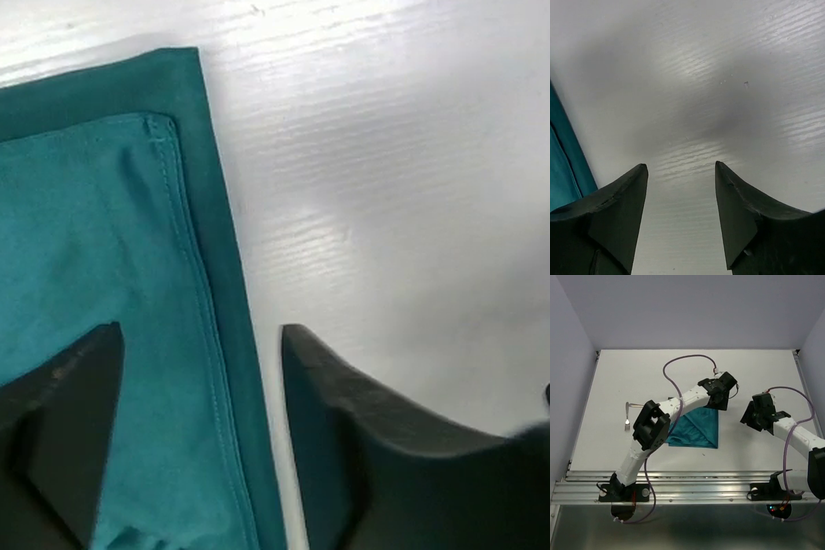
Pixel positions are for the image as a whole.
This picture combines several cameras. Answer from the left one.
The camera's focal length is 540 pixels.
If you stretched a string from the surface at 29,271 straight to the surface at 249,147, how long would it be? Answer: Straight line: 0.094 metres.
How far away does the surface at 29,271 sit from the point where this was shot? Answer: That's 0.195 metres.
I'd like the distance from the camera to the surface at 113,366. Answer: 0.130 metres, roughly.
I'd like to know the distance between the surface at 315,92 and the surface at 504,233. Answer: Somewhere around 0.096 metres.
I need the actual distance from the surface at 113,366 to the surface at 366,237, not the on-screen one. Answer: Roughly 0.119 metres in a straight line.
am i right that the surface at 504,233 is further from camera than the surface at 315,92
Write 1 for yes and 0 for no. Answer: 1
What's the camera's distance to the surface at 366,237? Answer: Maybe 0.214 metres.
